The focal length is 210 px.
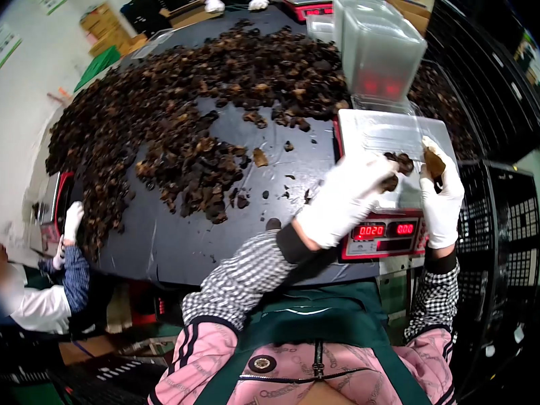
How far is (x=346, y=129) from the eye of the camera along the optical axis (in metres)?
0.38

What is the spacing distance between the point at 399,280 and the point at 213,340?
110.4cm

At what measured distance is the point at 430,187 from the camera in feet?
0.73

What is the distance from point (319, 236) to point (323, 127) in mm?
351

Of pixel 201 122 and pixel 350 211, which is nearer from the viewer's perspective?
pixel 350 211

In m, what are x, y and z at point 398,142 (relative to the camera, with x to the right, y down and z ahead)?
(0.269, -0.123, 0.358)

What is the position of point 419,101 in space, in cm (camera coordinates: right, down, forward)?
(56.5, -36.9, 55.2)

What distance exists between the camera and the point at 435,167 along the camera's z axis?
0.20 metres

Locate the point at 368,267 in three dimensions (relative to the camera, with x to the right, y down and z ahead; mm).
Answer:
(222, 144, 409)

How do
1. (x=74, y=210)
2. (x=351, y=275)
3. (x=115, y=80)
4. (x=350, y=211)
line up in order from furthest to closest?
1. (x=115, y=80)
2. (x=74, y=210)
3. (x=351, y=275)
4. (x=350, y=211)

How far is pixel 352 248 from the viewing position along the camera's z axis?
0.38 meters

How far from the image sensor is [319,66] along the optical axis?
459mm

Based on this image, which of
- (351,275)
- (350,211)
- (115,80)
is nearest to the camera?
(350,211)

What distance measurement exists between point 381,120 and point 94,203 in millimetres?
842

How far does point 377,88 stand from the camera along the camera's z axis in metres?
0.47

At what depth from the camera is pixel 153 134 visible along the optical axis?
0.53 m

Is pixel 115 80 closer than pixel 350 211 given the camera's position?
No

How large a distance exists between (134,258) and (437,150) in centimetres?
71.5

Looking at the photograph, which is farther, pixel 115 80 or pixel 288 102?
pixel 115 80

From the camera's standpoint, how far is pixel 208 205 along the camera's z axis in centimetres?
47.1

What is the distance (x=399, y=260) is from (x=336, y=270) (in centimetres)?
15.5

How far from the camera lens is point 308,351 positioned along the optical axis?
0.20 m

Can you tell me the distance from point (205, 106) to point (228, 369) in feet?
2.15
